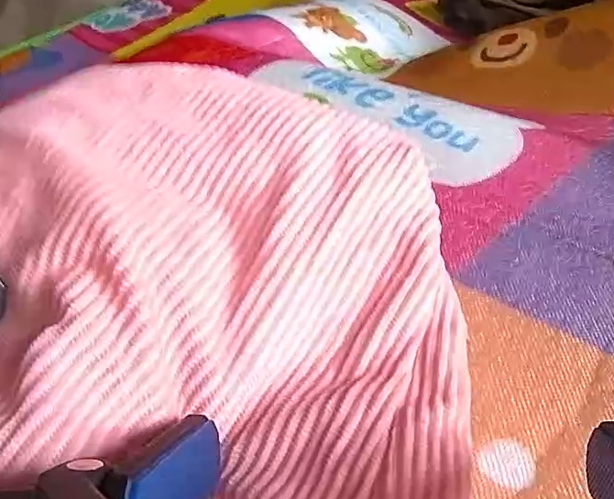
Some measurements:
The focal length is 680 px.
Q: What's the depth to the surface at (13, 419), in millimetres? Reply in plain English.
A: From the viewpoint of this photo, the surface at (13, 419) is 122 mm away.
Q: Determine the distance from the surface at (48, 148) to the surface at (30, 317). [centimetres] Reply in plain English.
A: The distance of the surface at (48, 148) from the surface at (30, 317) is about 5.1 cm.
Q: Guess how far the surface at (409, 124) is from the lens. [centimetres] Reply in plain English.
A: Relative to the camera, the surface at (409, 124) sits at a depth of 32.7 cm.
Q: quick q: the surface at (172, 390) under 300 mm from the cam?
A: Yes
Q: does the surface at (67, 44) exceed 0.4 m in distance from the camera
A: Yes
